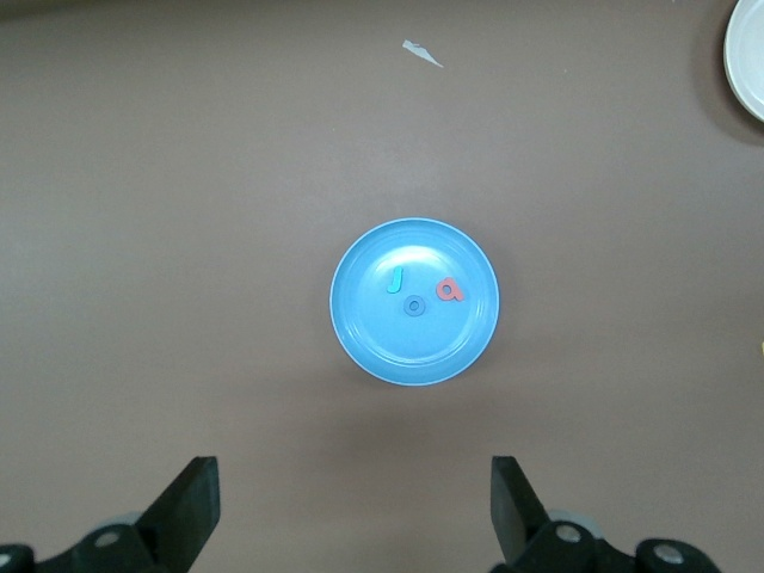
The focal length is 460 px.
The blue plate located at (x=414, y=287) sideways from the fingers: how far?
44 millimetres to the right
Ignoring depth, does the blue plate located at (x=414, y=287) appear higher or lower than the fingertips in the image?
higher
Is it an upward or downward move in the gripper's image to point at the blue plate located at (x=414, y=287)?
up
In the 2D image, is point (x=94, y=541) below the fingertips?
yes
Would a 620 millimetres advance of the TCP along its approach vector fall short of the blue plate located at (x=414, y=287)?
no
